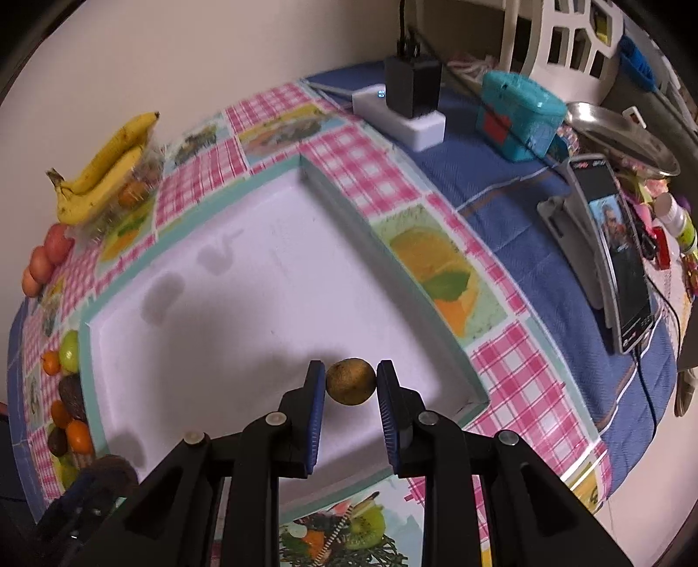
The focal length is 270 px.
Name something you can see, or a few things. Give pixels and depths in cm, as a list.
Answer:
- small round brownish-yellow fruit (350, 380): 11.8 cm

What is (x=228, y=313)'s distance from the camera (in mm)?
184

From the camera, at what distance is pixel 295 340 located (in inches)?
6.70

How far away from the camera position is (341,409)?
0.151 metres

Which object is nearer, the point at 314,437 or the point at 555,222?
the point at 314,437

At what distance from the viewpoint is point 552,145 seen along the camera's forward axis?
0.203 m

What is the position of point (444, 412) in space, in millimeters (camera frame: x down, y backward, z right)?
(68, -143, 58)

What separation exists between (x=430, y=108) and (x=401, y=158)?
6.9 cm

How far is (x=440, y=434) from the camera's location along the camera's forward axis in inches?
2.71

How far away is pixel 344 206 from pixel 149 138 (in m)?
0.323

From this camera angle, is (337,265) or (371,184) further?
(371,184)

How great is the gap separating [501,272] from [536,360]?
0.069 meters

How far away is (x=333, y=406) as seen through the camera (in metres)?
0.152

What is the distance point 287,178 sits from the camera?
0.699 ft

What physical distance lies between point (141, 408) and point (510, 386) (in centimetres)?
28.2

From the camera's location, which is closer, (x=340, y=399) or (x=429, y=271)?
(x=340, y=399)

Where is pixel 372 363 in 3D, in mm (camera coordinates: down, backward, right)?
(39, -159, 15)

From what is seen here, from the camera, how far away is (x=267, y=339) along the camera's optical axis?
0.173 meters
